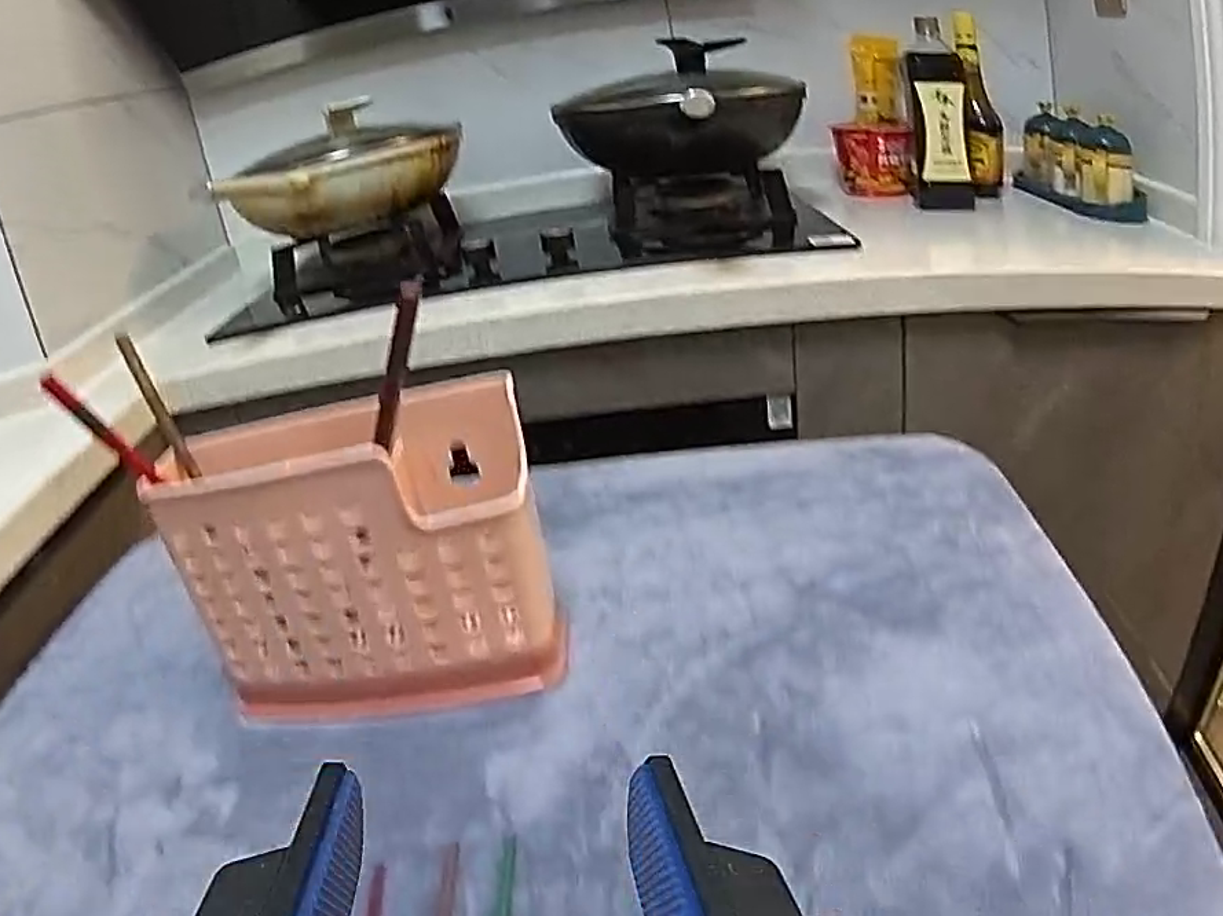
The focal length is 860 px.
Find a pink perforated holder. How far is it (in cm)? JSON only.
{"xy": [347, 575], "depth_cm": 39.7}
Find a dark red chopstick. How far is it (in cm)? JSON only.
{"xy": [57, 388], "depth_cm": 34.1}
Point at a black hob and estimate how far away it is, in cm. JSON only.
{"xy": [729, 215], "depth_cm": 95.2}
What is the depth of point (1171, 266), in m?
0.674
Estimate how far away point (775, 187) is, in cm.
90.8
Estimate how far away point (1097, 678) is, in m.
0.336
